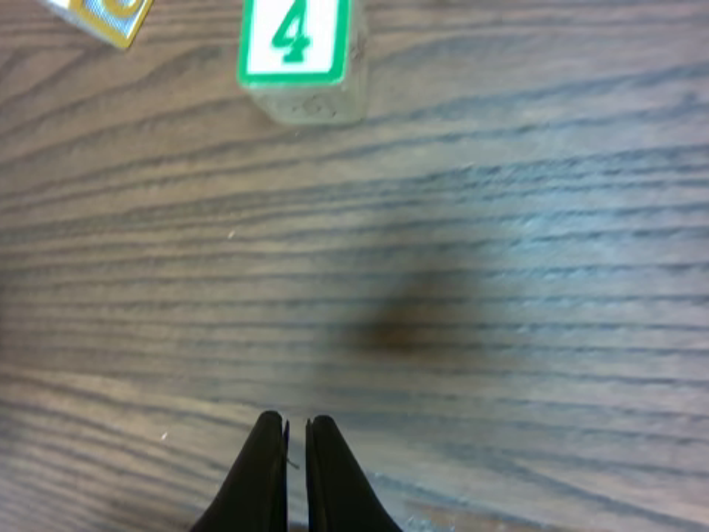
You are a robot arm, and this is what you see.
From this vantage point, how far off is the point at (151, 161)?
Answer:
~6.3in
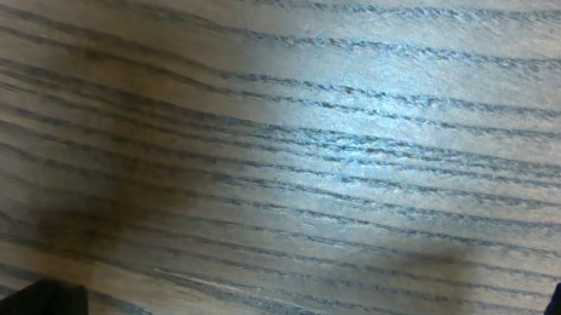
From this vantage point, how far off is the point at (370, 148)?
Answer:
~4.5in
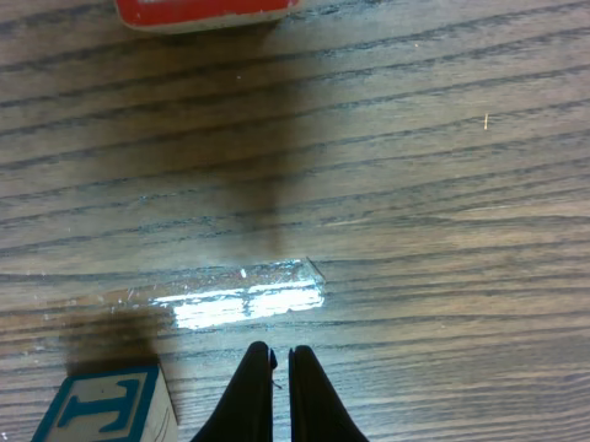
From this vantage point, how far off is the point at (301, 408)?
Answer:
~2.6in
